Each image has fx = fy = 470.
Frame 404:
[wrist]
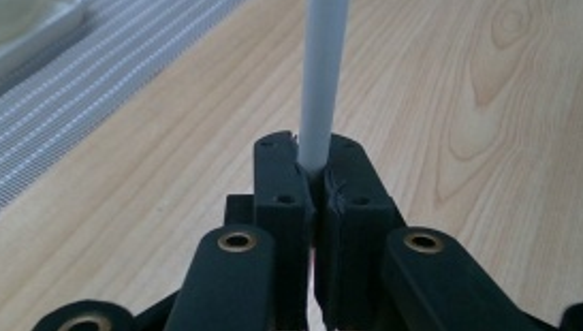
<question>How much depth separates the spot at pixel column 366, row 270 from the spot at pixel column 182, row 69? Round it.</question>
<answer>Roughly 0.18 m.</answer>
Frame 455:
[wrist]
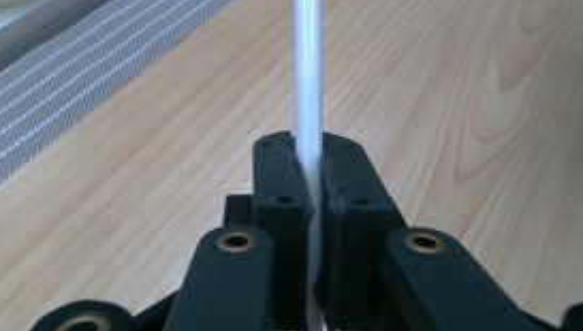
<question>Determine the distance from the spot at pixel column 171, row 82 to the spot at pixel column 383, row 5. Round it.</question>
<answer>Roughly 0.14 m.</answer>
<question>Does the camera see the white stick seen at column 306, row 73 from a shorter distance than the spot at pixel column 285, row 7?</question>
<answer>Yes.</answer>
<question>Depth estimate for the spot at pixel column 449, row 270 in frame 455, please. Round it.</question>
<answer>Roughly 0.07 m.</answer>
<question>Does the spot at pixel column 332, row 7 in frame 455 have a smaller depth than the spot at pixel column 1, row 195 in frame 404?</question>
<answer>No.</answer>
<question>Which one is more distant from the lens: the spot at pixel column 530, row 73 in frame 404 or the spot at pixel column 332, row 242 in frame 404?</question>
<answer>The spot at pixel column 530, row 73 in frame 404.</answer>
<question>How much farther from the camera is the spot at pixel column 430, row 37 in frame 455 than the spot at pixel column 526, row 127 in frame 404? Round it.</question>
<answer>0.04 m.</answer>
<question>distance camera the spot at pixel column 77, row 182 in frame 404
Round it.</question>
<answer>Roughly 0.21 m.</answer>
